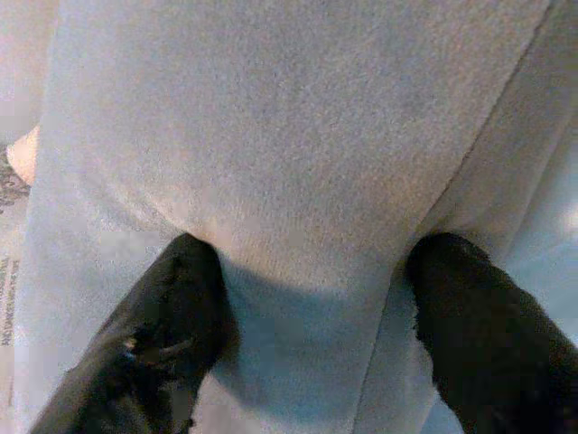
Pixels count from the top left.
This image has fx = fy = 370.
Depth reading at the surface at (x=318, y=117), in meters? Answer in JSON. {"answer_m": 0.07}
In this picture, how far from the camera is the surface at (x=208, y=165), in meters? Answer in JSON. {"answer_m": 0.07}
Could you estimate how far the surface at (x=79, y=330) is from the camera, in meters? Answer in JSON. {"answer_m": 0.11}
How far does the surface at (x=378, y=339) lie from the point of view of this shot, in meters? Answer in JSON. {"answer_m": 0.09}
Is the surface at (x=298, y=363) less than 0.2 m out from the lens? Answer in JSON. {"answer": true}
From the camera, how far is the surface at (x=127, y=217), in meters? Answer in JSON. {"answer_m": 0.10}
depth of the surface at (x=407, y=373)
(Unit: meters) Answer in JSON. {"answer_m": 0.09}
